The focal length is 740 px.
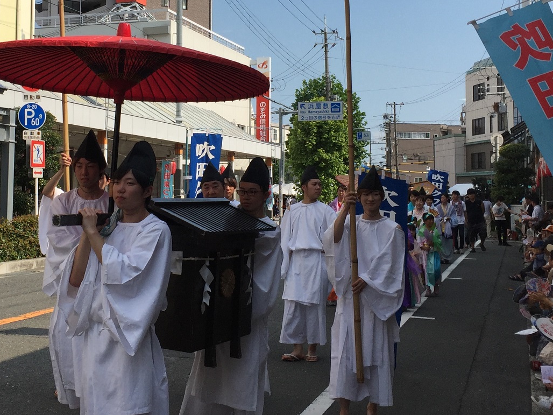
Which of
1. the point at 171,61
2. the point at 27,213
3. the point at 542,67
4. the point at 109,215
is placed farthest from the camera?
the point at 27,213

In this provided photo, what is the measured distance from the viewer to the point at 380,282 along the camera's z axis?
5612mm

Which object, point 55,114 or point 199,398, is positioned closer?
point 199,398

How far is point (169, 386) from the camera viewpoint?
642 centimetres

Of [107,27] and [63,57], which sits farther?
[107,27]

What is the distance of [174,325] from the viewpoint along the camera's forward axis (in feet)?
14.6

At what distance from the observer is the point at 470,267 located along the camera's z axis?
18038mm

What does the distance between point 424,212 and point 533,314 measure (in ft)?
26.1

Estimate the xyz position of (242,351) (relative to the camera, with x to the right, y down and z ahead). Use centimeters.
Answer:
(-23, 91, 482)

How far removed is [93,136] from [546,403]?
4.12 meters

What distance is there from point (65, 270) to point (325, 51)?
42.9 meters

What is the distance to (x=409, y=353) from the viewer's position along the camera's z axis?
8.24 m

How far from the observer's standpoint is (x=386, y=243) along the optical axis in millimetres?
5697

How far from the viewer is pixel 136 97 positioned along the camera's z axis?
5666mm

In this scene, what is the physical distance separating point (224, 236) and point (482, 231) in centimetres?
1997

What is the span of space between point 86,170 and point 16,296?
6710 mm

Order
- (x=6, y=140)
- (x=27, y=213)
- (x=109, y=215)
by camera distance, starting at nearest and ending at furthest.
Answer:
(x=109, y=215), (x=6, y=140), (x=27, y=213)

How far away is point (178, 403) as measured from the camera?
592 cm

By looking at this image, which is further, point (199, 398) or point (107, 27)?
point (107, 27)

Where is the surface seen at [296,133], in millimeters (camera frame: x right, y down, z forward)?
(1058, -3987, 39388)

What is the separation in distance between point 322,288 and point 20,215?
1440cm

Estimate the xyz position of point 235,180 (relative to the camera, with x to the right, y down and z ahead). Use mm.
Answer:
(-585, -391, 10369)

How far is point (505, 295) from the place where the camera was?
43.4ft
